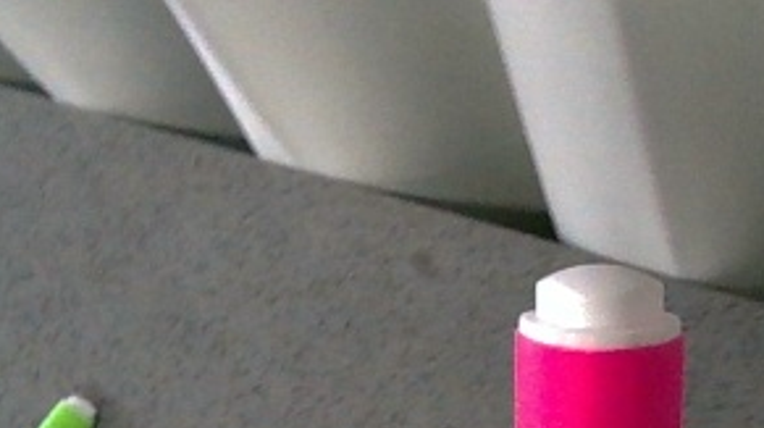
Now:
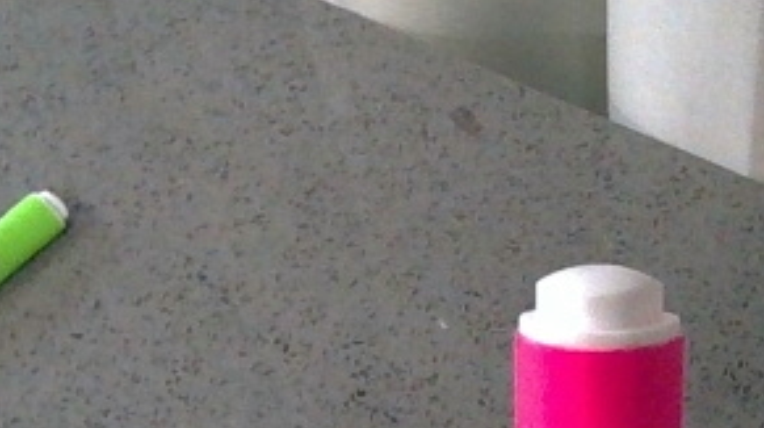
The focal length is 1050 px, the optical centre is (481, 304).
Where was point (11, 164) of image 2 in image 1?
[40, 369]
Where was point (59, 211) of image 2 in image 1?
[87, 408]
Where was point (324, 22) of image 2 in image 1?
[289, 187]
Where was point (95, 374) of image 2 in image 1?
out of view
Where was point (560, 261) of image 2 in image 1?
hidden
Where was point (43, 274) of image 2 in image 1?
out of view
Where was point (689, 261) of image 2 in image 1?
hidden
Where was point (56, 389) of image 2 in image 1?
out of view
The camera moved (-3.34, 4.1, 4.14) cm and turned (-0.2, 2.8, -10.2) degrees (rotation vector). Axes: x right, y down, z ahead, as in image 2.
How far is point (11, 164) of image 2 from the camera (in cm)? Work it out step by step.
Same point in image 1: (40, 369)
Lens distortion: small
Corrected for the turn = (40, 369) rotated by (0.2, -2.8, 10.2) degrees = (-26, 281)
Shift in y = 281 − 164 = 117 px
Pixels from centre = 281 − 304 = -23 px
Depth = (focal length × move down − pixels from centre × move ahead) / shift = (1050 × 4.1 − (-23) × 4.14) / 117 = (4305 − (-95.22)) / 117 = 4400.22 / 117 = 37.6 cm
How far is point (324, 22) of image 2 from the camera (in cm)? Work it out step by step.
Same point in image 1: (289, 187)
Lens distortion: small
Corrected for the turn = (289, 187) rotated by (0.2, -2.8, 10.2) degrees = (260, 145)
Shift in y = 145 − 22 = 123 px
Pixels from centre = 145 − 304 = -159 px
Depth = (focal length × move down − pixels from centre × move ahead) / shift = (1050 × 4.1 − (-159) × 4.14) / 123 = (4305 − (-658.26)) / 123 = 4963.26 / 123 = 40.4 cm
